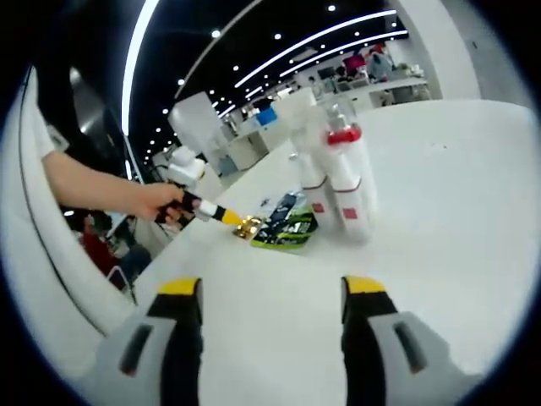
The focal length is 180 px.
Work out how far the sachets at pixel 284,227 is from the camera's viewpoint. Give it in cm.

30.0 centimeters

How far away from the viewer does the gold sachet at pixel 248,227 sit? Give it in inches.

14.1 inches

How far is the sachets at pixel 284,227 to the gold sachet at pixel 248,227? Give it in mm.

91 millimeters

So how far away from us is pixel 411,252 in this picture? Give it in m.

0.142 meters

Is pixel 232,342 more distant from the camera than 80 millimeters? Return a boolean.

true

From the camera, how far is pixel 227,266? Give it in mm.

284 millimeters

